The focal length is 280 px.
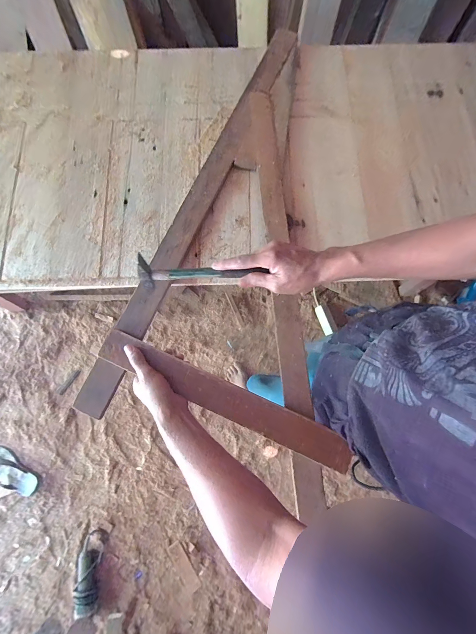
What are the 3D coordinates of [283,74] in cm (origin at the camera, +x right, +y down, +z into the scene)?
(10.5, -56.0, 64.6)

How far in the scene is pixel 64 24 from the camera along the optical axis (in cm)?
98.3

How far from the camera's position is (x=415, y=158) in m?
0.614

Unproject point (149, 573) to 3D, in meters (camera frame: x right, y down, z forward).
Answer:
(-0.342, 0.989, 1.075)

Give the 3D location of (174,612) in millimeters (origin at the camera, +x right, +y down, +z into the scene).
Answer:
(-239, 1110, 1049)

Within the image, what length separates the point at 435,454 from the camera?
21.0 cm

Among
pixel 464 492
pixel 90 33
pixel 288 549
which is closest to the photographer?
pixel 464 492

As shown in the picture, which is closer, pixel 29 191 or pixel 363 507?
pixel 363 507

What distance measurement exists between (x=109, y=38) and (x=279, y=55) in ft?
2.407

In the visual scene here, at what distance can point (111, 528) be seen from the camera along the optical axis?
1.088m

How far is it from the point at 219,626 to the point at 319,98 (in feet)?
5.633

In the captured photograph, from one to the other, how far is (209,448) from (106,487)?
101.4 cm

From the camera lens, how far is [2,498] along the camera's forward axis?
3.511ft

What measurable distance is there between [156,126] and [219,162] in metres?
0.180

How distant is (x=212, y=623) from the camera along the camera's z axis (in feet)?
3.417

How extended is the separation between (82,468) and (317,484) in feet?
3.514

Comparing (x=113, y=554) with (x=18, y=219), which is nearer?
(x=18, y=219)

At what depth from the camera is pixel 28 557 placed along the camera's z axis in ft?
3.413

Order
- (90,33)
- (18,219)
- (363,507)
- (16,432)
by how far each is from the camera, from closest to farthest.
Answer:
(363,507)
(18,219)
(90,33)
(16,432)

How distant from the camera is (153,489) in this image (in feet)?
3.703

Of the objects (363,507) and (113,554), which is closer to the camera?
(363,507)

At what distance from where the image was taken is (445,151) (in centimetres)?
61.0

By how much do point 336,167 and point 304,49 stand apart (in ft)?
1.049
